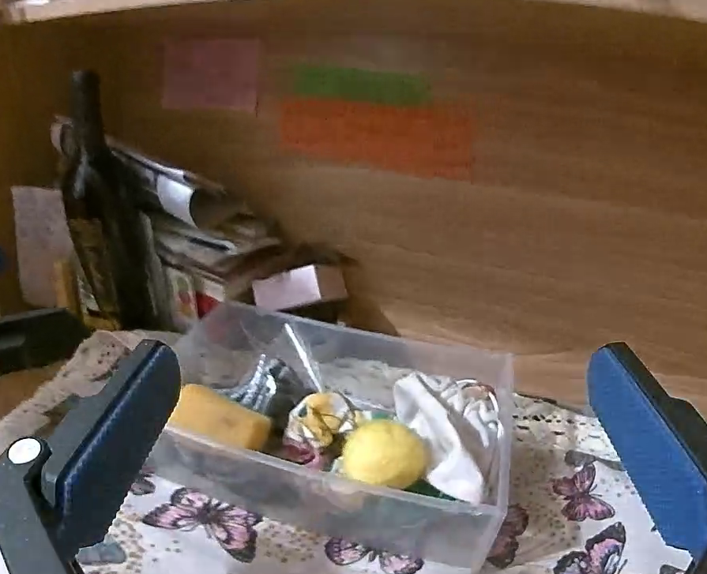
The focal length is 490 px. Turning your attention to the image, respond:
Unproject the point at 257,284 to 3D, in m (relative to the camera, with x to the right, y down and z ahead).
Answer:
(-0.095, -0.001, 0.481)

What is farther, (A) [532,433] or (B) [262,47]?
(B) [262,47]

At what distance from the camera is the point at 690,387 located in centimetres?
41.1

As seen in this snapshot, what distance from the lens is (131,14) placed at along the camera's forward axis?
0.999 ft

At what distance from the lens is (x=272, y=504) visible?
30.3 cm

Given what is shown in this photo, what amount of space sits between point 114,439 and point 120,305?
1.279 ft

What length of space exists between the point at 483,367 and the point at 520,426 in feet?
0.252

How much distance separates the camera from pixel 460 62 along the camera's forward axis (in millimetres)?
396

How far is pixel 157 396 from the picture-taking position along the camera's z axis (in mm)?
102

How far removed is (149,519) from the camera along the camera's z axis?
0.296 meters

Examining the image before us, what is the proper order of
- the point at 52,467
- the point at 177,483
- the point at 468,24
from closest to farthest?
1. the point at 52,467
2. the point at 468,24
3. the point at 177,483

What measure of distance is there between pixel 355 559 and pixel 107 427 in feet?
0.859

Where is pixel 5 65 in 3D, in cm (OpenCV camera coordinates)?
(-38.2, -21.7, 38.5)

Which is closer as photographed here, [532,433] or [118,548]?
[118,548]

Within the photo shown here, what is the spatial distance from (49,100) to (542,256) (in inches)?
22.10

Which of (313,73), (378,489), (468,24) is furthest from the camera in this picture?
(313,73)

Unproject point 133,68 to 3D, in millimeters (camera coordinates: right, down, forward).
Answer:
(-293, -273, 544)

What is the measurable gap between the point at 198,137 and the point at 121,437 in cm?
51.7

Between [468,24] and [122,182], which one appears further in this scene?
[122,182]

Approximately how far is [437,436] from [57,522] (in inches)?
9.93

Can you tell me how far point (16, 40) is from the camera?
385 mm

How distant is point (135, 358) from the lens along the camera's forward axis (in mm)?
101

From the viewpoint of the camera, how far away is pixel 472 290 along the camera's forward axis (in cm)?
47.4
